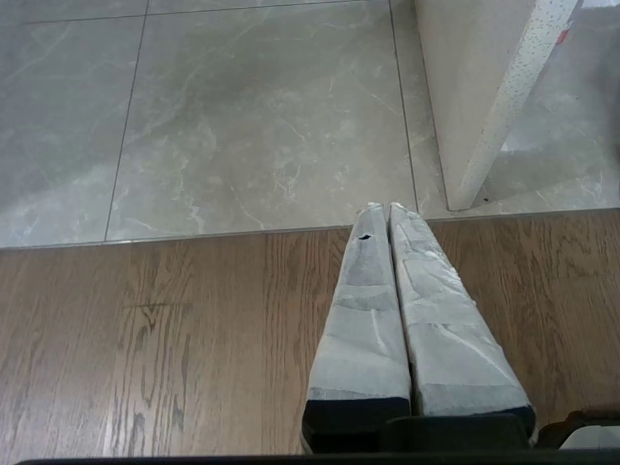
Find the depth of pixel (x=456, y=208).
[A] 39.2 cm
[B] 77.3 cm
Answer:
B
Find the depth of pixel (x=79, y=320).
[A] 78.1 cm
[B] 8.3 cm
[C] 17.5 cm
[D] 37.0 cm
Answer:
A
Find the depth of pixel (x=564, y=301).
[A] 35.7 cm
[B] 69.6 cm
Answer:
B
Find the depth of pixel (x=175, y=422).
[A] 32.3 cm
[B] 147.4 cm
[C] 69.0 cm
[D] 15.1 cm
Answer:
C
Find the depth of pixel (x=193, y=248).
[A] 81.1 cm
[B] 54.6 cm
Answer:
A
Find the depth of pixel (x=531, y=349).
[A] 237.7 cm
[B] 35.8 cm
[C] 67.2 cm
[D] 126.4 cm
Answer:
C
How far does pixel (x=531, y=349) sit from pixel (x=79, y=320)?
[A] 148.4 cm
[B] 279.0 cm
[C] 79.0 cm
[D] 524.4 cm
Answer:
C
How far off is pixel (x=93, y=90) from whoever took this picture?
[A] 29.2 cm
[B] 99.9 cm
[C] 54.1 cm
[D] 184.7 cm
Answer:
B
